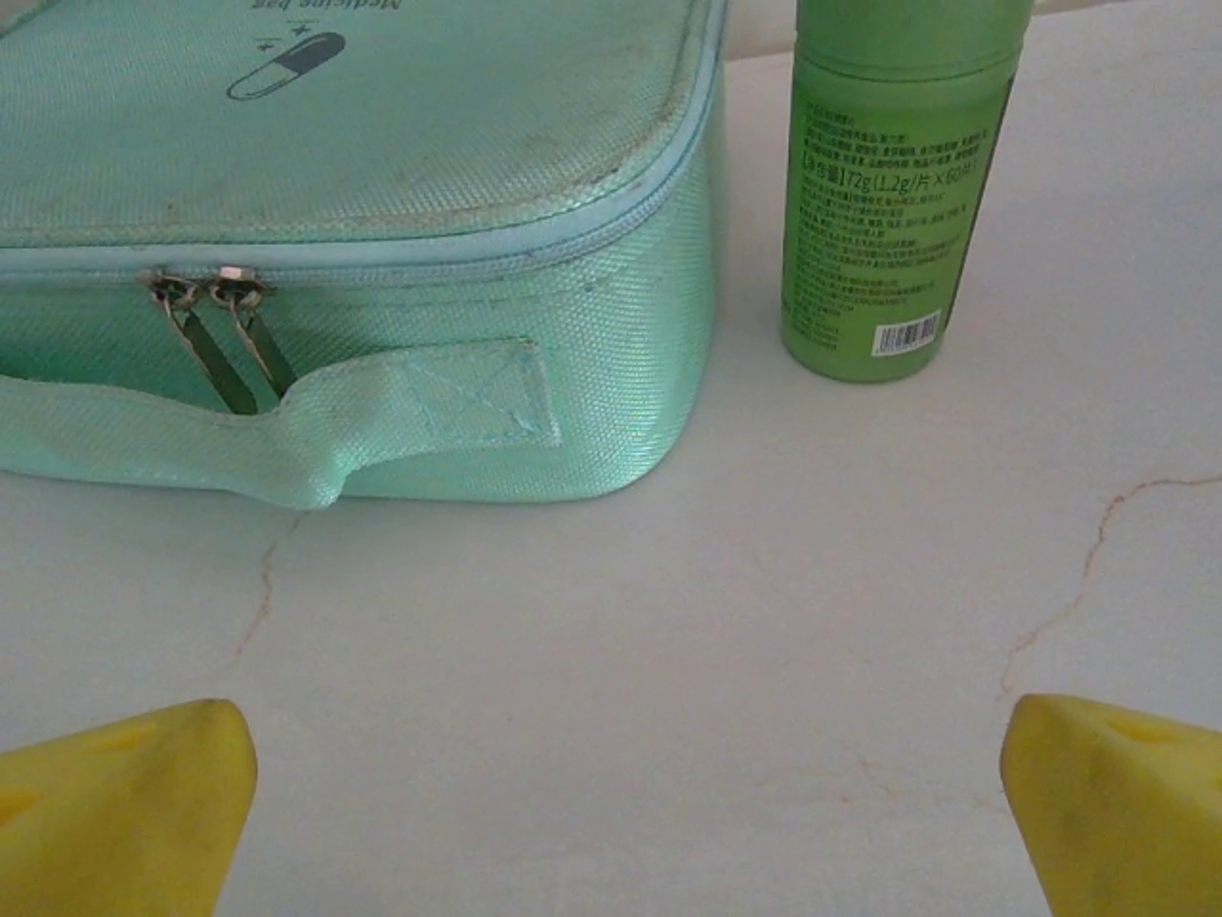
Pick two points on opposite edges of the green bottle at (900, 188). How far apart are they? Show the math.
Physical span ≈ 4.7 cm
Edges: (786, 180), (983, 194)
Span in pixels = sqrt((983 - 786)^2 + (194 - 180)^2) = 197 px
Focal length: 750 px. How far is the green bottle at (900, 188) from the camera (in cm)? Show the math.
Distance from the camera = focal length * physical span / span in pixels = 750 * 4.7 / 197 = 17.9 cm
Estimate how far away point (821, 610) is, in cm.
17.5
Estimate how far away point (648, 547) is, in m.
0.193
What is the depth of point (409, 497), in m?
0.207
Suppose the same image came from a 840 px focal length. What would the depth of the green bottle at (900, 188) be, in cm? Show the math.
Distance from the camera = focal length * physical span / span in pixels = 840 * 4.7 / 197 = 20.0 cm
